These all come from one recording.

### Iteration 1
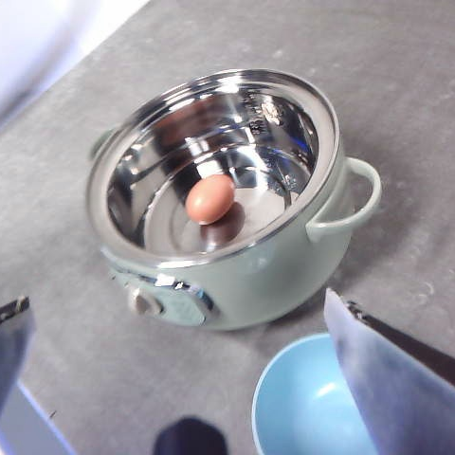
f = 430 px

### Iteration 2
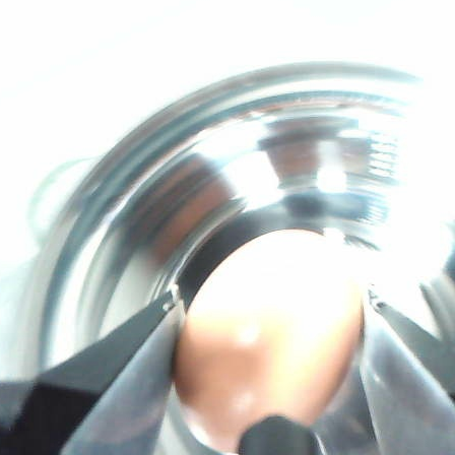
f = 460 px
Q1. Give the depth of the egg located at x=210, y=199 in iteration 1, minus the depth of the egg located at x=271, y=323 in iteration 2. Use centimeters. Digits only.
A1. 31.1

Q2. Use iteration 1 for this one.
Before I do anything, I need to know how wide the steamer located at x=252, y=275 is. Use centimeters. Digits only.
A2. 23.0

